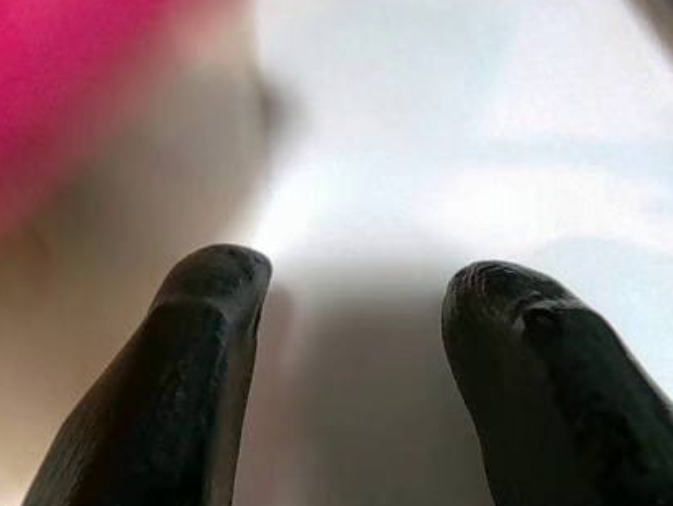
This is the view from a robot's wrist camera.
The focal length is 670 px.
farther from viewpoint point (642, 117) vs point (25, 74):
point (642, 117)
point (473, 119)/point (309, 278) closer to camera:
point (309, 278)
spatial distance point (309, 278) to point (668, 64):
10.4 cm
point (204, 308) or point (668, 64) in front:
point (204, 308)
